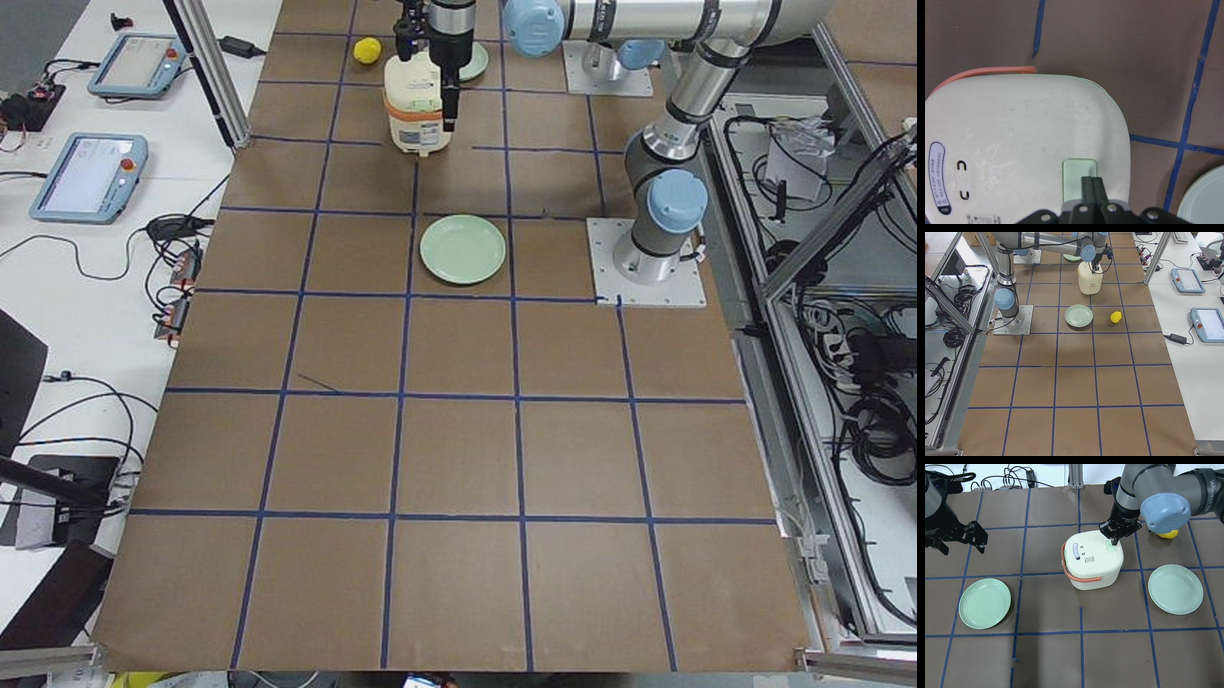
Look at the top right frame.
the button at pixel column 1072, row 179 distance from lens ... 16cm.
pixel column 982, row 116 depth (from camera) ... 16cm.
pixel column 1129, row 122 → the button at pixel column 1072, row 179 length ... 20cm.
depth of pixel column 1141, row 29 ... 31cm.
